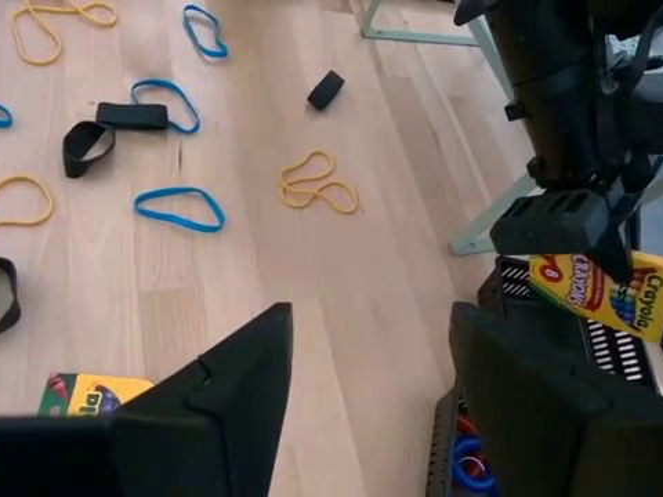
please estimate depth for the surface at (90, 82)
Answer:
16.1 in
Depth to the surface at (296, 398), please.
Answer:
13.5 in
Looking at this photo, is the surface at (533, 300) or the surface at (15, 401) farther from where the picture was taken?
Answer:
the surface at (533, 300)
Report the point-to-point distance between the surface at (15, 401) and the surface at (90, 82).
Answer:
10.9 in
